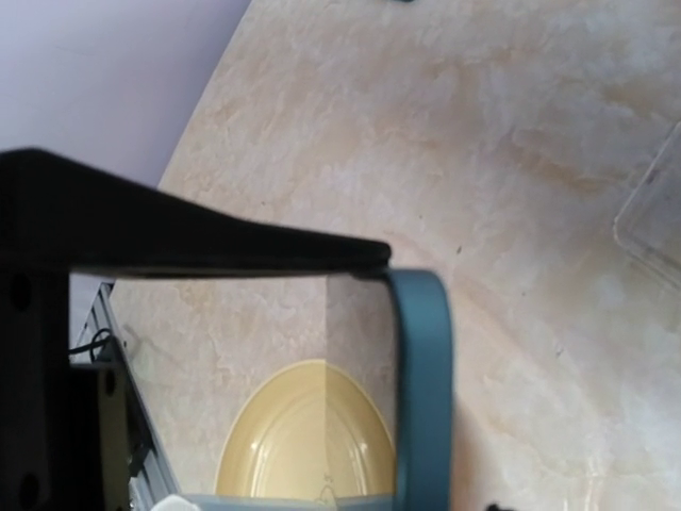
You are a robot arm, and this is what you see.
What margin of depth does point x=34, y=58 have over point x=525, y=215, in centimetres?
30.2

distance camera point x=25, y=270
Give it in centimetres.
9.7

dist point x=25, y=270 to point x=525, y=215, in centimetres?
24.5

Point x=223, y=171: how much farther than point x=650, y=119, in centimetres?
31.6

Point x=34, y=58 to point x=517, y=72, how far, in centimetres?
56.0

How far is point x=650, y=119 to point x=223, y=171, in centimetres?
41.6

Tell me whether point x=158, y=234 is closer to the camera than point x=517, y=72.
yes

